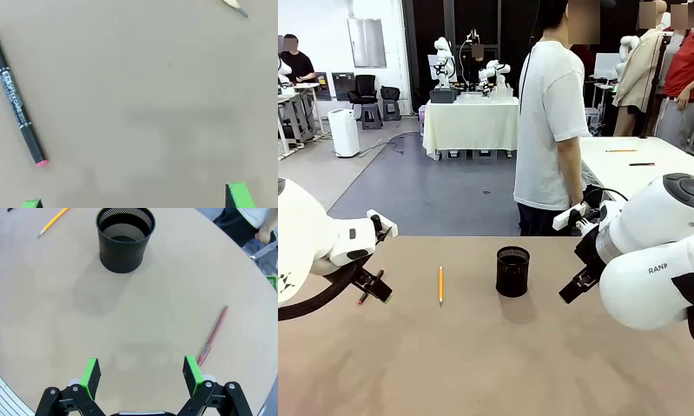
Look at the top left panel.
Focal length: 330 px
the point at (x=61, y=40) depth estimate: 26.6 centimeters.
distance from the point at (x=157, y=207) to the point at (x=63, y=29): 16.4 centimeters.
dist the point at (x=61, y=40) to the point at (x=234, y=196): 19.7 centimeters.
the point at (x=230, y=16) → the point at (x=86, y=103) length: 13.4 centimeters.
